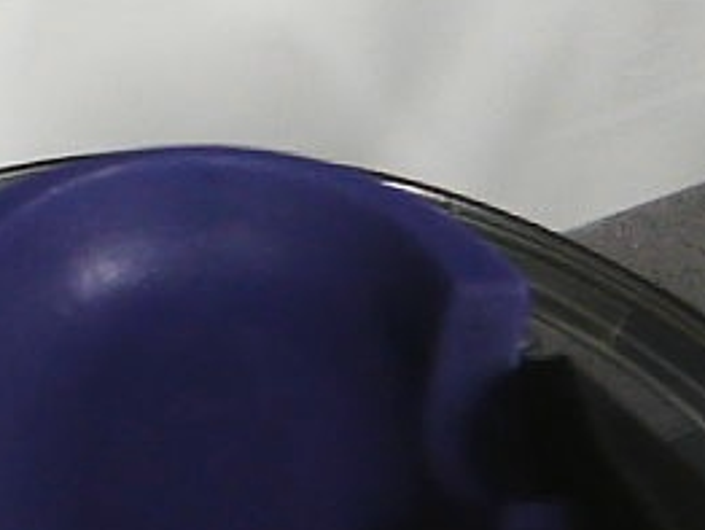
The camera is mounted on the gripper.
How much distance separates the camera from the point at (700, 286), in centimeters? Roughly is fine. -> 55 cm.
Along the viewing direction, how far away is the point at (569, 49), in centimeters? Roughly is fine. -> Somewhere near 50 cm.
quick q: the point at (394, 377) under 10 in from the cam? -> yes
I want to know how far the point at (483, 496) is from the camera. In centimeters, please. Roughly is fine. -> Approximately 11 cm.
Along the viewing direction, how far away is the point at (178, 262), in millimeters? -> Somewhere near 131 mm.
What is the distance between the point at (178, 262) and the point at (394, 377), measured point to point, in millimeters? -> 24 mm
